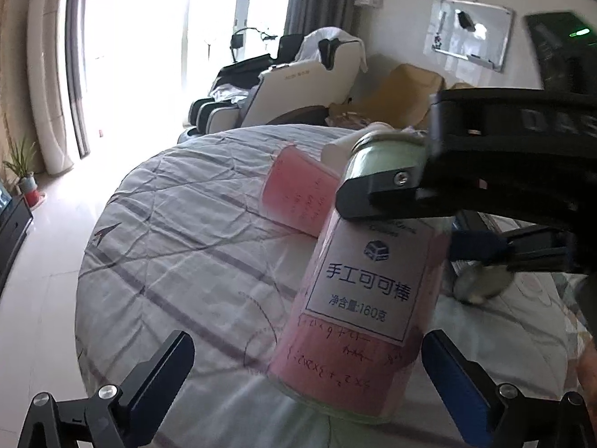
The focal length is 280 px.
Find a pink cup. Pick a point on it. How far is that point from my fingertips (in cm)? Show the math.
Where the fingertips would meet: pixel (305, 325), depth ≈ 13.1 cm
Pink cup: pixel (300, 187), depth ≈ 20.7 cm
Forward = object depth - fingertip depth = 20.7 - 13.1 = 7.6 cm
Right of the fingertips ≈ -0.3 cm
Down from the fingertips ≈ -8.5 cm
Total distance = √(forward² + right² + down²) = √(7.6² + (-0.3)² + (-8.5)²) = 11.4 cm
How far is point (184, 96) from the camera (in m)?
2.13
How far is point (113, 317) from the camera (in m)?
0.15
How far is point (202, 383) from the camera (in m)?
0.13
